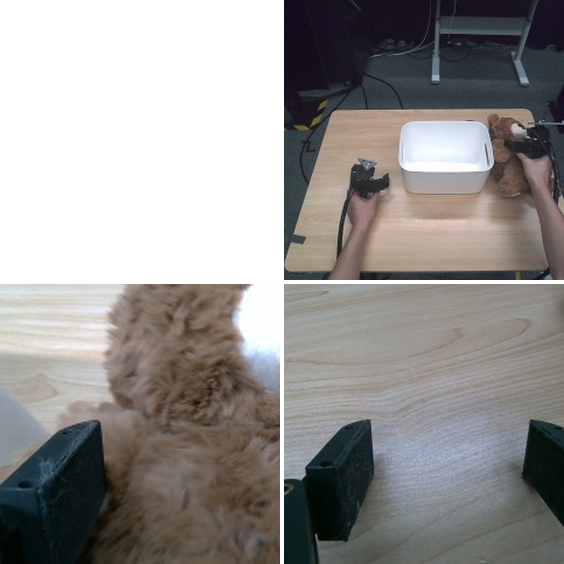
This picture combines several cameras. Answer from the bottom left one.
<question>Roughly how much farther back than the spot at pixel (42, 467) is the spot at pixel (236, 321)?
A. 6 centimetres B. 4 centimetres</question>
<answer>B.</answer>
<question>Could you estimate how far the spot at pixel (271, 446) is from the camera?
A. 9 centimetres B. 16 centimetres C. 5 centimetres D. 29 centimetres</question>
<answer>A.</answer>
<question>Along the viewing direction, how far away is the spot at pixel (60, 353)?
A. 19 centimetres B. 29 centimetres C. 8 centimetres D. 13 centimetres</question>
<answer>B.</answer>
<question>Figure out whether the spot at pixel (143, 356) or the spot at pixel (45, 524) is nearer the camera.
A. the spot at pixel (143, 356) B. the spot at pixel (45, 524)</question>
<answer>B.</answer>
<question>Judging from the image, how far is the spot at pixel (271, 446) from the spot at pixel (40, 433)?
A. 22 centimetres B. 13 centimetres</question>
<answer>B.</answer>
<question>Based on this photo, what's the distance between the spot at pixel (45, 524) and the spot at pixel (236, 321)?
A. 16 centimetres B. 8 centimetres</question>
<answer>B.</answer>
